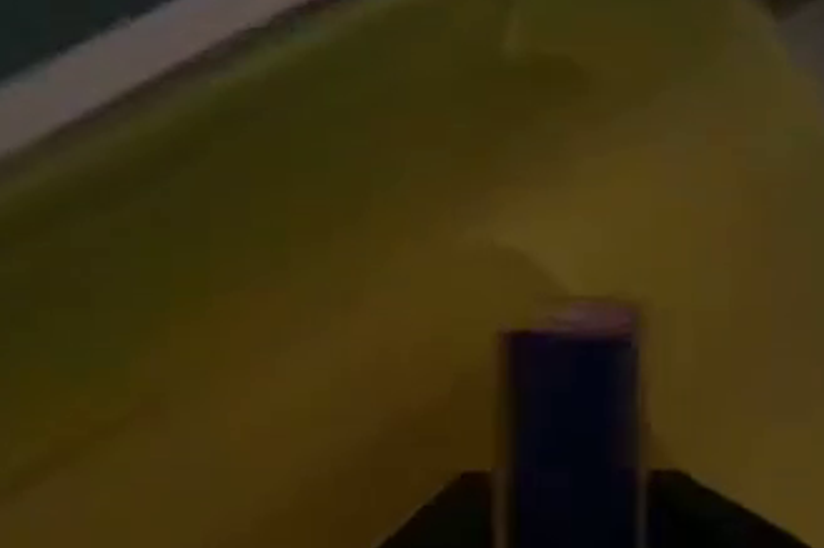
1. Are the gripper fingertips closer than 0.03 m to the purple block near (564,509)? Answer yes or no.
yes
